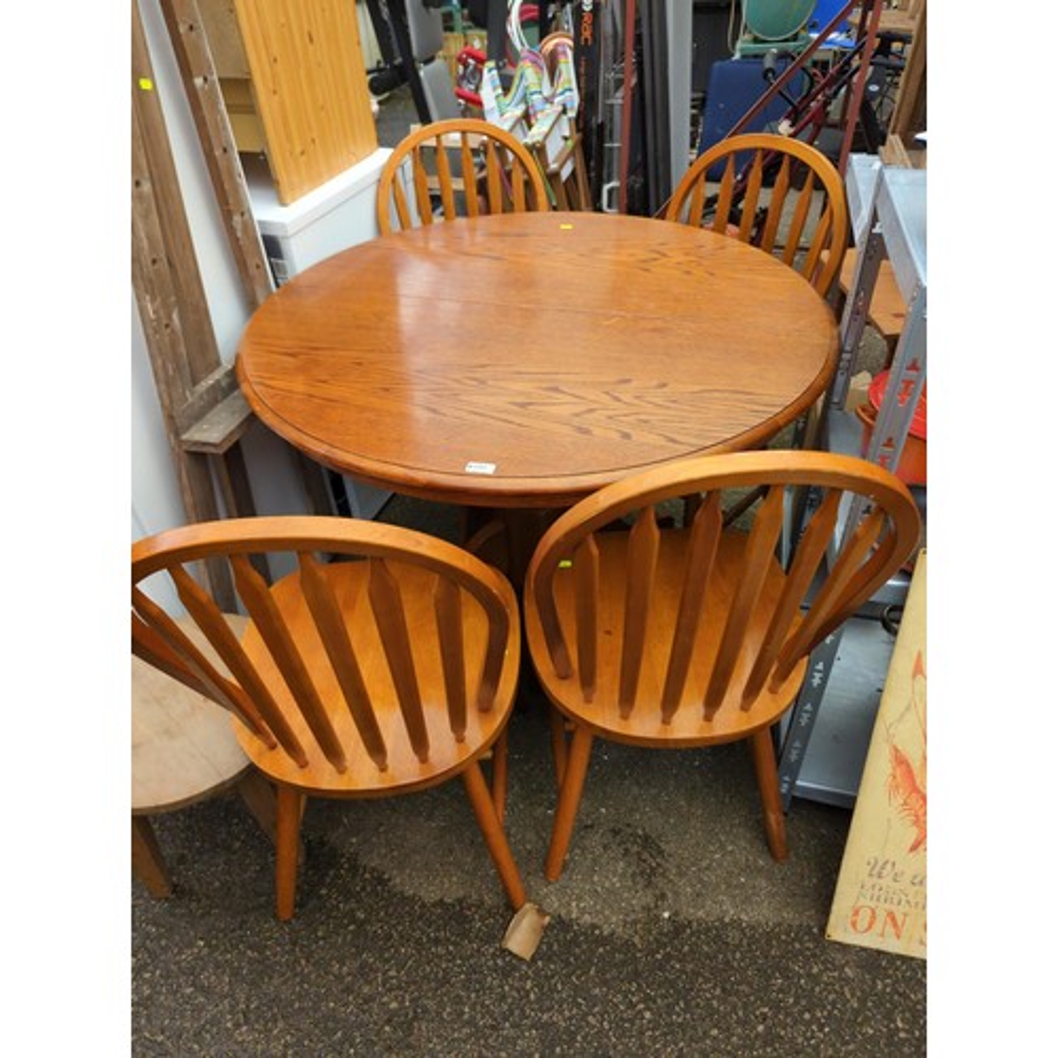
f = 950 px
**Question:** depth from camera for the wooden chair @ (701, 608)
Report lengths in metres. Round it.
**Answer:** 1.16 m

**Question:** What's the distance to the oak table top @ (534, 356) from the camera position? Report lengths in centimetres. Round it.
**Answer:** 147 cm

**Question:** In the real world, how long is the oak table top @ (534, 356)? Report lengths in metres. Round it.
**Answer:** 0.93 m

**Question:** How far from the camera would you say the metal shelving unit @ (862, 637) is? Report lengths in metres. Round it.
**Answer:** 1.63 m

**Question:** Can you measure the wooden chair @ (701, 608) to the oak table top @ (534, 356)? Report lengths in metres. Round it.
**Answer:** 0.52 m

